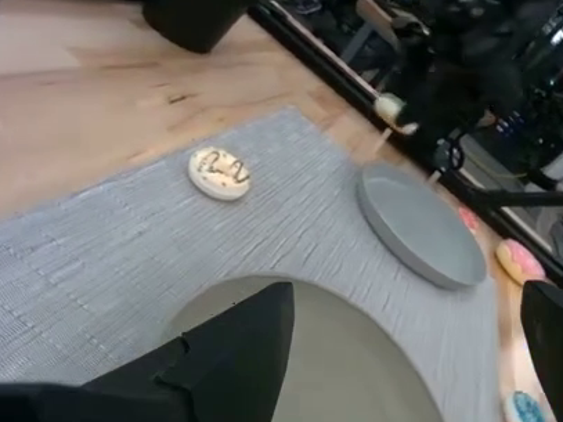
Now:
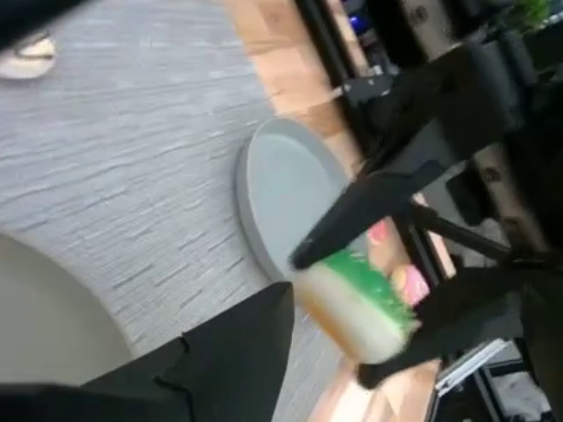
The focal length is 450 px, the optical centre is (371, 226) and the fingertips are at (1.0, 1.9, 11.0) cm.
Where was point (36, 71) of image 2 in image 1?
[246, 188]
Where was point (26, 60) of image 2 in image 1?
[241, 182]
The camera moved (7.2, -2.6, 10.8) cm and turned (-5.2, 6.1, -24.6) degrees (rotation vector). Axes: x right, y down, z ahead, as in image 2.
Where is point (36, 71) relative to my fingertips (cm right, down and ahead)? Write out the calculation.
Same point in image 1: (246, 188)
Lens distortion: small
Without the rotation = (246, 188) rotated by (5.2, -6.1, 24.6) degrees = (229, 84)
Parallax in x = 229 − 36 = 193 px
Pixels from centre = 229 − 371 = -142 px
Depth = (focal length × move right − pixels from centre × move ahead) ÷ parallax = (450 × 7.2 − (-142) × 10.8) ÷ 193 = (3240 − (-1533.6)) ÷ 193 = 4773.6 ÷ 193 = 24.7 cm
Right of the camera ≈ -18.7 cm
Down from the camera ≈ -8.6 cm
Offset = (right, down, depth) − fingertips = (-18.7, -8.6, 24.7) − (1.0, 1.9, 11.0) = (-19.7, -10.5, 13.7) cm
Between the fingers? no
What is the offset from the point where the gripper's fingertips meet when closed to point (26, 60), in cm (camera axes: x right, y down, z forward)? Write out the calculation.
Same point in image 1: (241, 182)
Lens distortion: small
Without the rotation = (241, 182) rotated by (5.2, -6.1, 24.6) degrees = (227, 76)
Parallax in x = 227 − 26 = 201 px
Pixels from centre = 227 − 371 = -144 px
Depth = (focal length × move right − pixels from centre × move ahead) ÷ parallax = (450 × 7.2 − (-144) × 10.8) ÷ 201 = (3240 − (-1555.2)) ÷ 201 = 4795.2 ÷ 201 = 23.9 cm
Right of the camera ≈ -18.6 cm
Down from the camera ≈ -9.0 cm
Offset = (right, down, depth) − fingertips = (-18.6, -9.0, 23.9) − (1.0, 1.9, 11.0) = (-19.6, -10.9, 12.9) cm
Between the fingers? no
